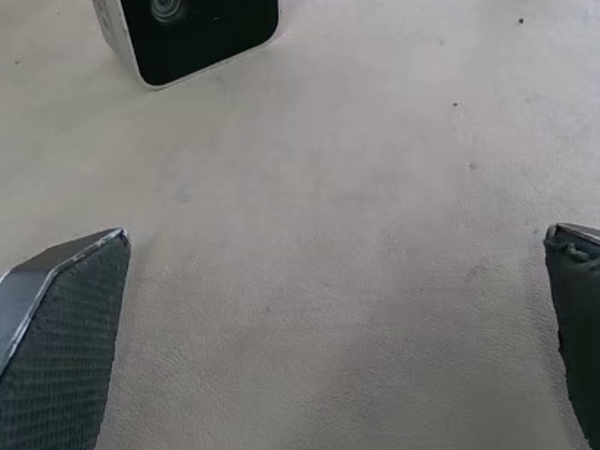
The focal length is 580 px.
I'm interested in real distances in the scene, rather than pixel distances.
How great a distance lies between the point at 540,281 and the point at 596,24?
90 mm

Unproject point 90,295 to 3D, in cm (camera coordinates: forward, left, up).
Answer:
(8.3, 3.0, -1.0)

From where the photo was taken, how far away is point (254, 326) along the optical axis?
0.103 metres

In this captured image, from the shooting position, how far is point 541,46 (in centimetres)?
15.3

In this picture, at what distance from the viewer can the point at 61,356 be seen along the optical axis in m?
0.072

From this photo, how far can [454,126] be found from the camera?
13.4cm

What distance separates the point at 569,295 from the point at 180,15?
0.106 meters

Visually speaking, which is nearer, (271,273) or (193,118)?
(271,273)

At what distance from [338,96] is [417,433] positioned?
82 mm

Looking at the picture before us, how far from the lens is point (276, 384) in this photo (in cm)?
9.7

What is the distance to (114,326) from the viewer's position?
0.325 ft

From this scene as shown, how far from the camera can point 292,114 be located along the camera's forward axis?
5.43 inches

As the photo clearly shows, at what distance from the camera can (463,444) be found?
0.295 ft

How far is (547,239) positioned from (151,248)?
74mm

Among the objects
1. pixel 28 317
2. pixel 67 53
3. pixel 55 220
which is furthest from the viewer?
pixel 67 53

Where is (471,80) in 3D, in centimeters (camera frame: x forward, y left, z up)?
(14.4, -4.2, 3.6)

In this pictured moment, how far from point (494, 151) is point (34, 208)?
99 mm

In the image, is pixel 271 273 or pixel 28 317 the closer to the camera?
pixel 28 317

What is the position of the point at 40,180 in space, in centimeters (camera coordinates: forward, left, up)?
(12.5, 5.7, 1.0)

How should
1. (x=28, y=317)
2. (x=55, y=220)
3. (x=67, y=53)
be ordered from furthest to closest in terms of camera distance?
(x=67, y=53) > (x=55, y=220) > (x=28, y=317)

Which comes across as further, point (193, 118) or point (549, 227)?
point (193, 118)

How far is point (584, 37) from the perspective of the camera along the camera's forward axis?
15.4 centimetres

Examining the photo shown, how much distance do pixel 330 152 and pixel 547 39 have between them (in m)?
0.072
